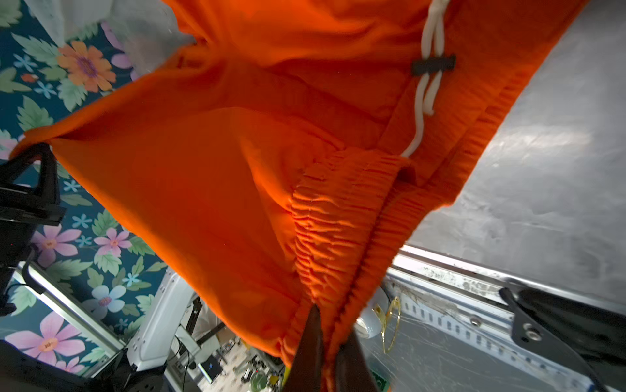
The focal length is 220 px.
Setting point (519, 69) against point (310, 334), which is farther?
point (519, 69)

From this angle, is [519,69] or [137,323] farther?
[137,323]

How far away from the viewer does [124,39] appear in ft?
1.61

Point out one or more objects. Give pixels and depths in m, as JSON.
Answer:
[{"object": "white drawstring", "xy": [419, 104], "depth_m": 0.148}]

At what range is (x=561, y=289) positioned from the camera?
177mm

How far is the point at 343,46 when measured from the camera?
0.566 ft

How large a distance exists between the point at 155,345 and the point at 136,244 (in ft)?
1.15

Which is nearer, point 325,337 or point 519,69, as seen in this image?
point 325,337

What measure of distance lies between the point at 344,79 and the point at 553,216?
7.25 inches

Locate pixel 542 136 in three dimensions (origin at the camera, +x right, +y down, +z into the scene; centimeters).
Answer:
(13.7, -3.2, 13.9)

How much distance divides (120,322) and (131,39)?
2.316ft

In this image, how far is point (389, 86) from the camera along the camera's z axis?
169 millimetres

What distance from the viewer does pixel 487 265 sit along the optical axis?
0.685 ft

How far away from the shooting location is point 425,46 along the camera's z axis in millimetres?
140

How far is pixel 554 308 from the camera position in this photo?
178 millimetres

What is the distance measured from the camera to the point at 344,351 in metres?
0.07

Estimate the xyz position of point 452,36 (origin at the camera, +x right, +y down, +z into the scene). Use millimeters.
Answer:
(77, -88, 134)

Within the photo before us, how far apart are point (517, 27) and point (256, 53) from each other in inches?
8.48
